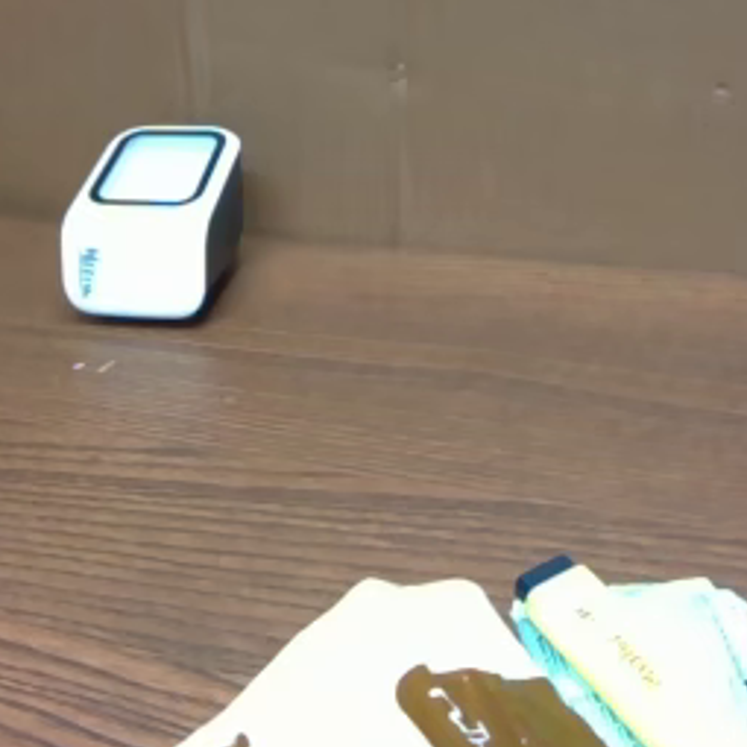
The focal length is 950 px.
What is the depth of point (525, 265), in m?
0.62
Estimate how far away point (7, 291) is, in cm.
62.5
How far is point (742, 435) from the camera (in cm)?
44.1
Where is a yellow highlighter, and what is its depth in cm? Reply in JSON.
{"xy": [601, 643], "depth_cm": 28.5}
